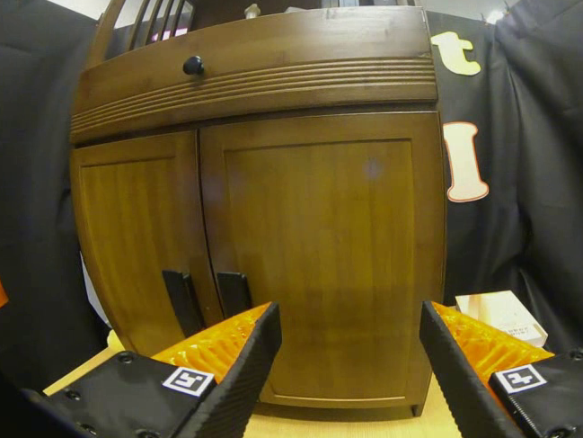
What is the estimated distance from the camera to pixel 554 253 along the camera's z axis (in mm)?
624

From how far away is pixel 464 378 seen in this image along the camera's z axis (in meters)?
0.07

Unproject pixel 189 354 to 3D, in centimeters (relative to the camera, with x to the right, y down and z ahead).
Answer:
(-4.5, 6.4, 10.3)

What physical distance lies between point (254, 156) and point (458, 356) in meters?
0.27

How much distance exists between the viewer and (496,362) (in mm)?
75

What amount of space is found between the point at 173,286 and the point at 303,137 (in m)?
0.25

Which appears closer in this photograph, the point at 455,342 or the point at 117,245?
the point at 455,342

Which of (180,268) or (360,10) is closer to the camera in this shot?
(360,10)

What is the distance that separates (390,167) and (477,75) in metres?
0.94

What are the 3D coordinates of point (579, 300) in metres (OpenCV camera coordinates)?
(0.839, 0.336, 0.510)

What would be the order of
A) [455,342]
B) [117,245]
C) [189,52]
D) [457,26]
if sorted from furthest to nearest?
[457,26] → [117,245] → [189,52] → [455,342]

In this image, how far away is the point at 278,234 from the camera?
0.31 m

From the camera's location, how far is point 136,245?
361 mm

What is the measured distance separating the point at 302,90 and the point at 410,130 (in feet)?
0.41

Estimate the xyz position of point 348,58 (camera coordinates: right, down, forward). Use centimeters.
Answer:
(5.3, -19.1, 25.7)

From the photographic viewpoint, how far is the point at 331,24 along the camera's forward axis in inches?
9.92

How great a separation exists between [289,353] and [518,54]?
1.25 m

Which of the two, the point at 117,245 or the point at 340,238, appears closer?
the point at 340,238

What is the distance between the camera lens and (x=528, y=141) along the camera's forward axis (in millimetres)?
708

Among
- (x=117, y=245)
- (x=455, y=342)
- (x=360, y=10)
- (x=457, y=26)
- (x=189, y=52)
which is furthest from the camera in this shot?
(x=457, y=26)

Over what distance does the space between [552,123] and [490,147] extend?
0.841 ft

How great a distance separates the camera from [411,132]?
25.5cm

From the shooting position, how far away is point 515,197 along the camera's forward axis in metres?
0.79
